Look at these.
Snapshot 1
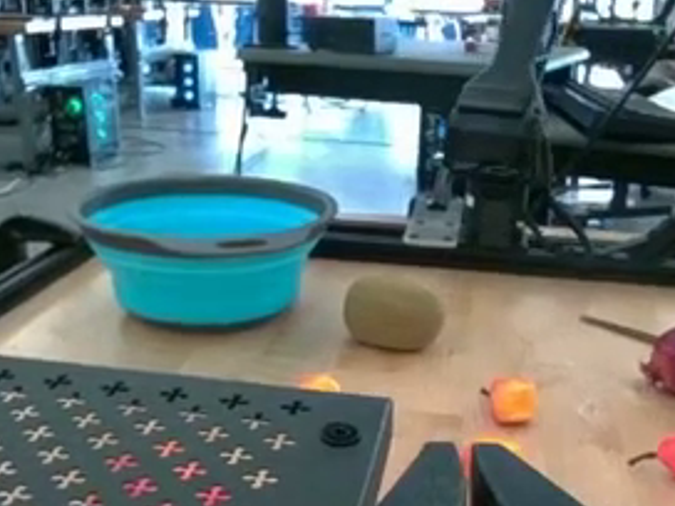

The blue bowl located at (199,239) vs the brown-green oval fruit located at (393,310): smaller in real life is the brown-green oval fruit.
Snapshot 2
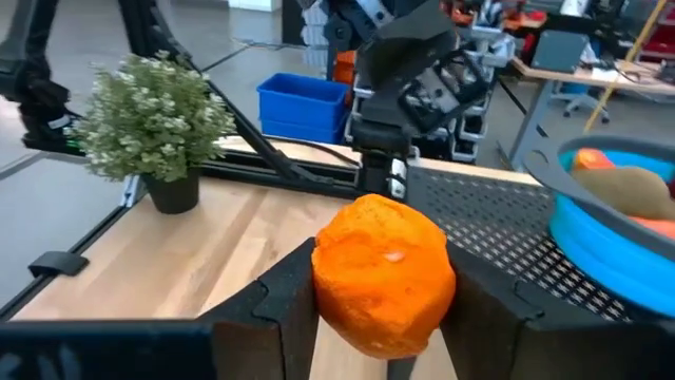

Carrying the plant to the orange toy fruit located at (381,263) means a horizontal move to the right in the frame.
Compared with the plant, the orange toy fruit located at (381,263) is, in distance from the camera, closer.
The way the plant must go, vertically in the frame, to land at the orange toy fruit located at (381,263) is down.
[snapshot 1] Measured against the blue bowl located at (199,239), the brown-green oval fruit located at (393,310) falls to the right in the image.
